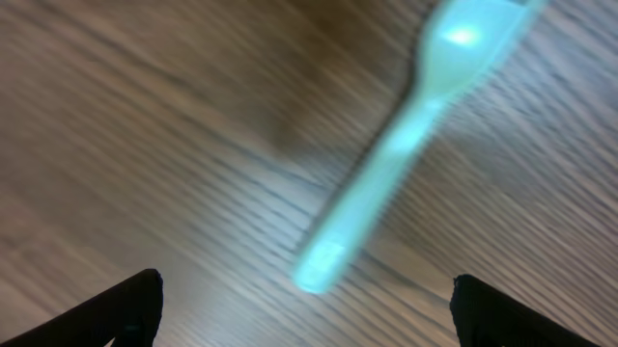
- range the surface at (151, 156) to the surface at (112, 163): 2.4 cm
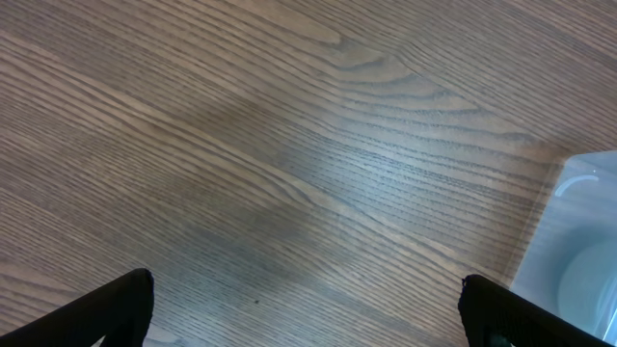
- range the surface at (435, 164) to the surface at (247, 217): 16.3 cm
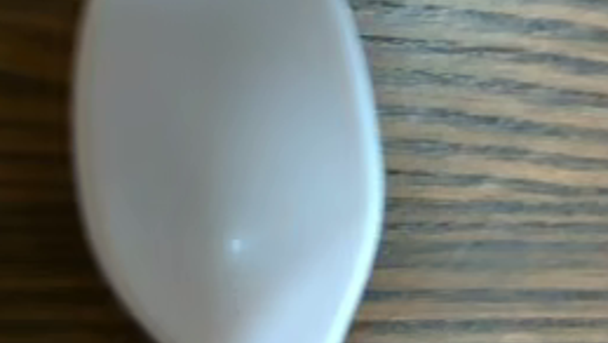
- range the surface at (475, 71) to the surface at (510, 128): 0.8 cm
